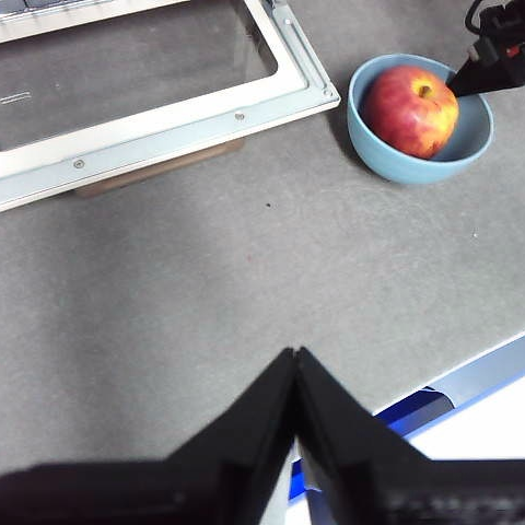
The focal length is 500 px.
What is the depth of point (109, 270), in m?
0.369
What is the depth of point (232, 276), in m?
0.385
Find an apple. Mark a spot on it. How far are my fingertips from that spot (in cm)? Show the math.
Where the fingertips would meet: pixel (298, 382), depth ≈ 12.3 cm
Apple: pixel (409, 97), depth ≈ 39.1 cm
Ahead = object depth − fingertip depth = 39.1 − 12.3 = 26.8 cm
Right of the fingertips ≈ 8.9 cm
Down from the fingertips ≈ -16.0 cm
Straight-line distance = √(ahead² + right² + down²) = √(26.8² + 8.9² + (-16.0)²) = 32.5 cm
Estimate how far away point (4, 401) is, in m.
0.329
